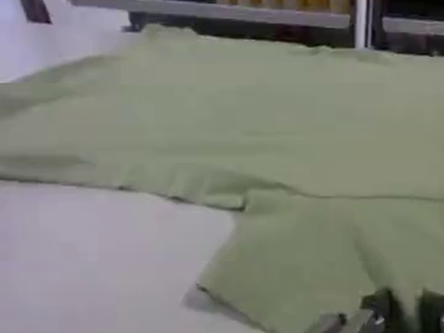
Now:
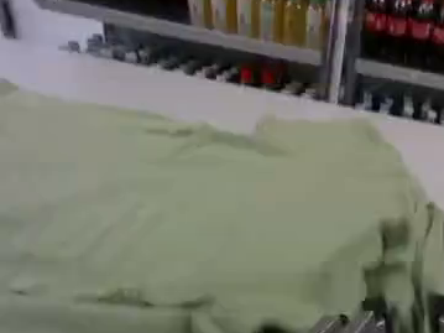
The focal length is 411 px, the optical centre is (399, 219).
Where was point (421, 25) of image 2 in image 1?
out of view
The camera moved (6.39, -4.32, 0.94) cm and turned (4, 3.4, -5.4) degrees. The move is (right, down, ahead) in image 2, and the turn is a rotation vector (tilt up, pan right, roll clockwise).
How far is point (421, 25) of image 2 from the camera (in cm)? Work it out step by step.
In image 1: out of view, so can't triangulate
Depth by eye ≈ 128.2 cm
